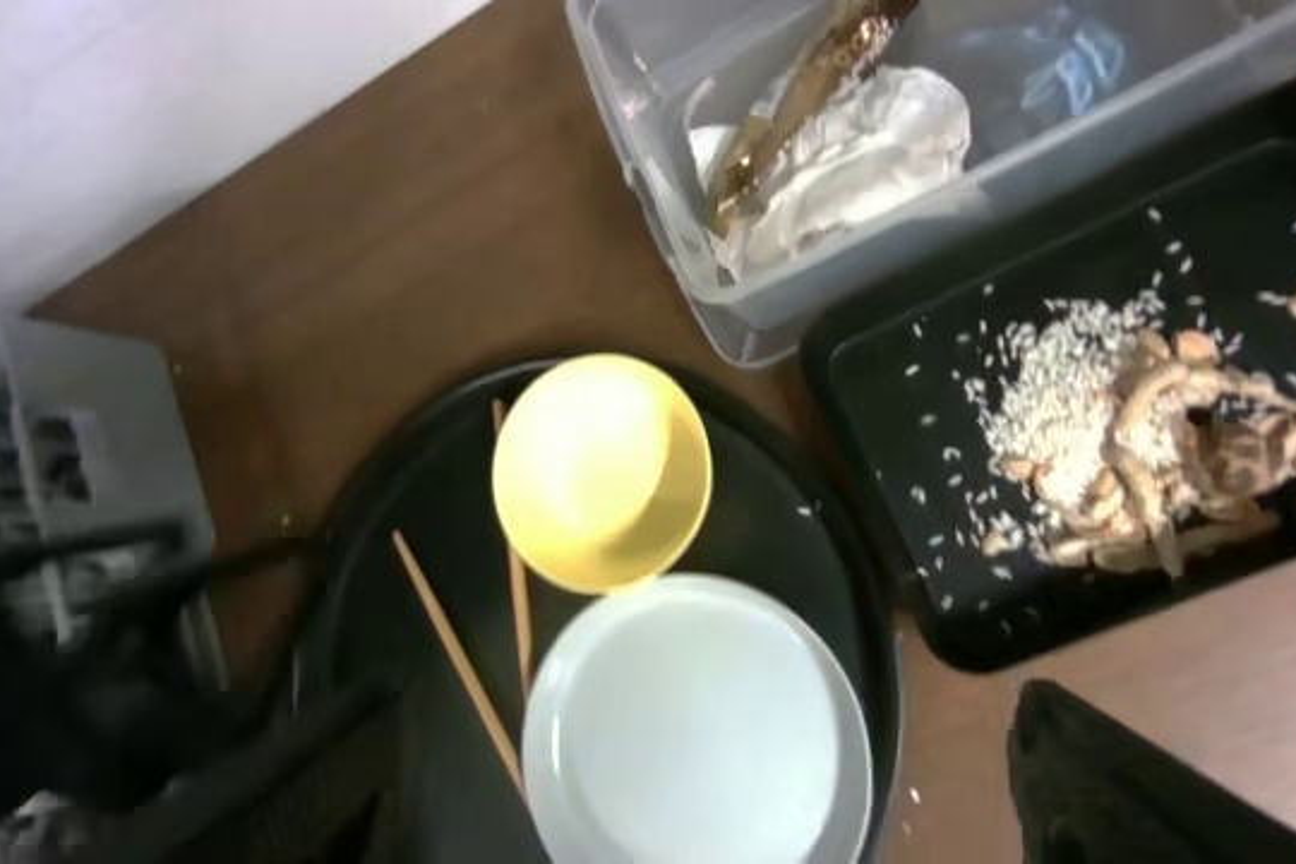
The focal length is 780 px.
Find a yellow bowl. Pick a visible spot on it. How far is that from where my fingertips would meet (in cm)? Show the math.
Where the fingertips would meet: at (702, 716), depth ≈ 9.5 cm
Yellow bowl: at (601, 464), depth ≈ 43.9 cm
Ahead = object depth − fingertip depth = 43.9 − 9.5 = 34.4 cm
Right of the fingertips ≈ -5.7 cm
Down from the fingertips ≈ -1.5 cm
Total distance = √(ahead² + right² + down²) = √(34.4² + (-5.7)² + (-1.5)²) = 34.9 cm
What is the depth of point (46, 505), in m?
0.435
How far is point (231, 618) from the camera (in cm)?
51.0
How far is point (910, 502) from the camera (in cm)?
39.9
